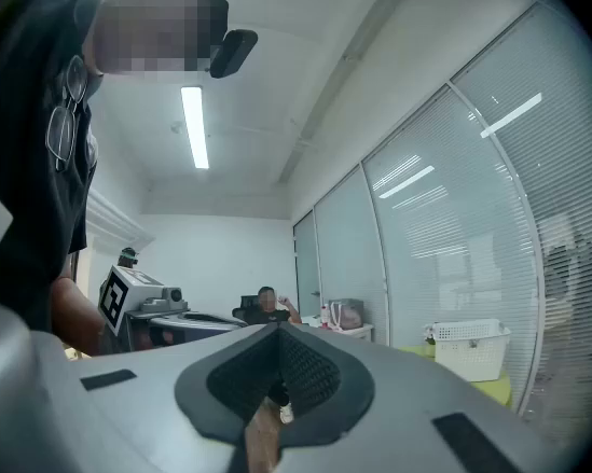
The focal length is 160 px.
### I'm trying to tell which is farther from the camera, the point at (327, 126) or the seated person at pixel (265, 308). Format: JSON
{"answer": "point at (327, 126)"}

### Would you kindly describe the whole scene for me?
The view looks out over a grey device with a dark-rimmed opening in an indoor room. Someone in dark clothing stands close by on the left, with glasses hanging from their top, while another person sits further back. Along the right are glass panels with blinds, and a white basket stands in front of them.

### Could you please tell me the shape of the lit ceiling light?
The ceiling light is a long, narrow rectangle.

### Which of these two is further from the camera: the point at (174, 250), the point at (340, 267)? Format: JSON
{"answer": "point at (174, 250)"}

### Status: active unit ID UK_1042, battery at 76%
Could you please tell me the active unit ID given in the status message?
The active unit ID is UK_1042.

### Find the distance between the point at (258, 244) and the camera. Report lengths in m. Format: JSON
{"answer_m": 3.13}

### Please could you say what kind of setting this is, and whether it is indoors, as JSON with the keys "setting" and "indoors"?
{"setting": "room with white walls and glass partitions", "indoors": true}

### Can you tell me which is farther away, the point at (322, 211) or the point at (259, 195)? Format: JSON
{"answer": "point at (259, 195)"}

